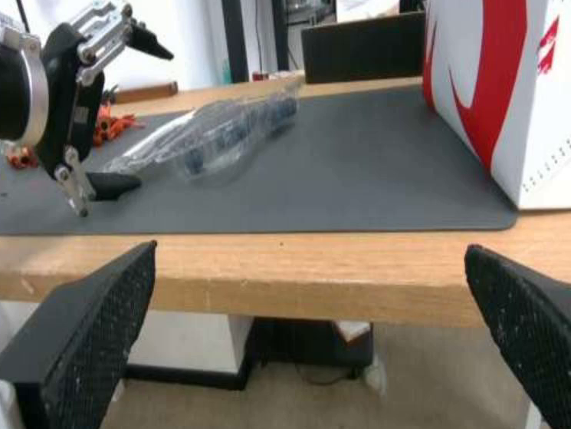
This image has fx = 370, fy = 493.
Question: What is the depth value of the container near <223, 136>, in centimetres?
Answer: About 41.7 cm from the camera.

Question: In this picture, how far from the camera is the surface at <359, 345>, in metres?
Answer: Depth: 1.222 m.

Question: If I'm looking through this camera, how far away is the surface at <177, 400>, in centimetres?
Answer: Around 122.7 cm.

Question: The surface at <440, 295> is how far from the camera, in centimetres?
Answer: It's 20.1 cm away.

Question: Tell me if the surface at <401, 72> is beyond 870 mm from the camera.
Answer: No

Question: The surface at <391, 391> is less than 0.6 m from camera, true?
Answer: No

